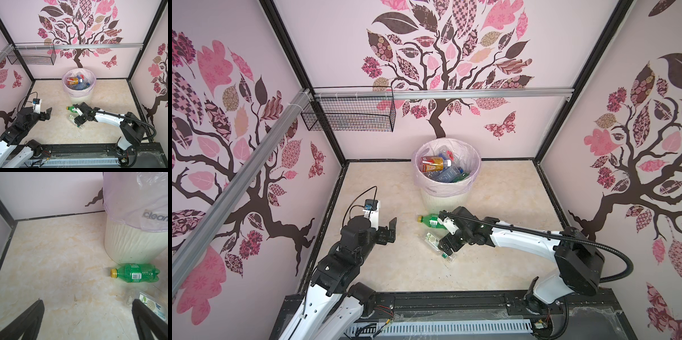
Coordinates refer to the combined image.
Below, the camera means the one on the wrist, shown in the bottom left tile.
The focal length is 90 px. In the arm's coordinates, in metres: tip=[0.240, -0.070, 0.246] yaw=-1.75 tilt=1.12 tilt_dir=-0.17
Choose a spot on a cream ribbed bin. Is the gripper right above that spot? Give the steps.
Cream ribbed bin: at (132, 244)
Spot straight below the gripper: (88, 321)
Gap right in the image ≈ 0.136 m
Gap up in the image ≈ 0.166 m
Image right, in the arm's axes = (cos(yaw), sin(yaw)) = (cos(-1.75), sin(-1.75)) = (-0.178, -0.984)
Image up, in the arm's axes = (-sin(yaw), cos(yaw)) = (0.984, -0.178)
Move = gap right · image right + gap up · image up = 0.136 · (-0.178, -0.984) + 0.166 · (0.984, -0.178) = (0.139, -0.163) m
Target = tip + move = (0.240, -0.070) + (0.139, -0.163) = (0.379, -0.233) m
Length of the move = √(0.139² + (-0.163)²) = 0.214 m
Lined up (within 0.02 m)? 0.214 ≥ 0.02, so no
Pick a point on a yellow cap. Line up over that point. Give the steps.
Yellow cap: at (113, 273)
Spot straight below the gripper: (88, 321)
Gap right in the image ≈ 0.090 m
Gap up in the image ≈ 0.124 m
Image right, in the arm's axes = (cos(yaw), sin(yaw)) = (cos(-1.75), sin(-1.75)) = (-0.178, -0.984)
Image up, in the arm's axes = (-sin(yaw), cos(yaw)) = (0.984, -0.178)
Move = gap right · image right + gap up · image up = 0.090 · (-0.178, -0.984) + 0.124 · (0.984, -0.178) = (0.106, -0.111) m
Target = tip + move = (0.240, -0.070) + (0.106, -0.111) = (0.346, -0.181) m
Length of the move = √(0.106² + (-0.111)²) = 0.153 m
Lined up already (within 0.02 m)? 0.153 ≥ 0.02, so no
